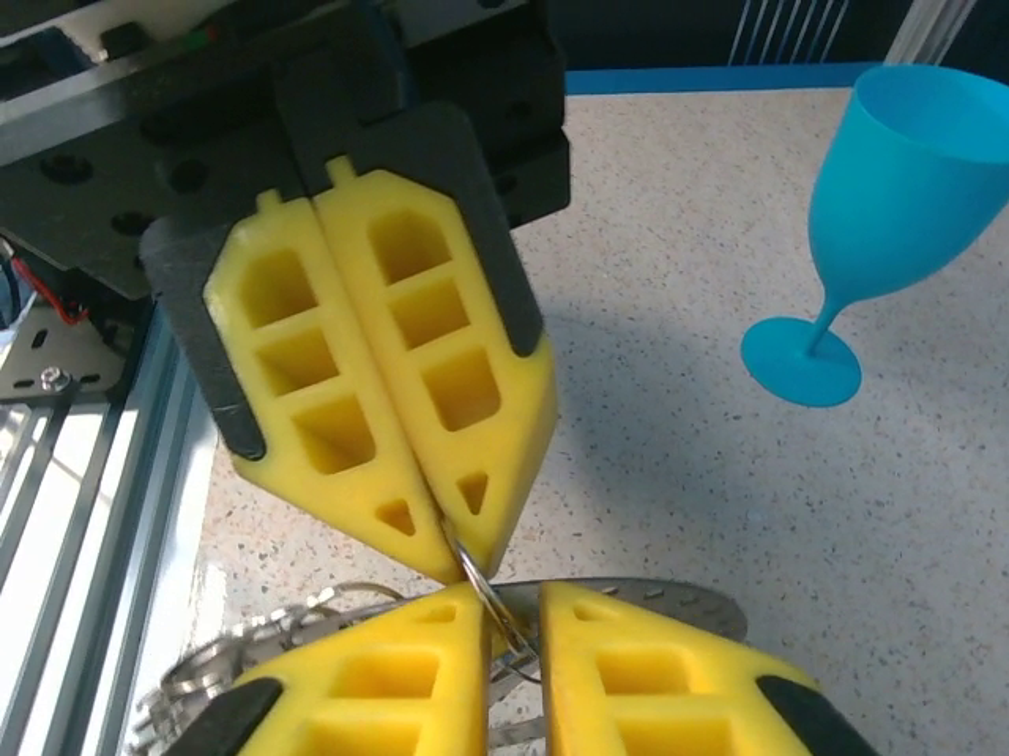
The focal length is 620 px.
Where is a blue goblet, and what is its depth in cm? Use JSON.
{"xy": [912, 181], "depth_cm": 25.3}
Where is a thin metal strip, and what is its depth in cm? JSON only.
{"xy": [29, 676], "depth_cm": 26.1}
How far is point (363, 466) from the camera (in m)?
0.092
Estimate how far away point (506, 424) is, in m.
0.093
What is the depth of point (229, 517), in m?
0.309
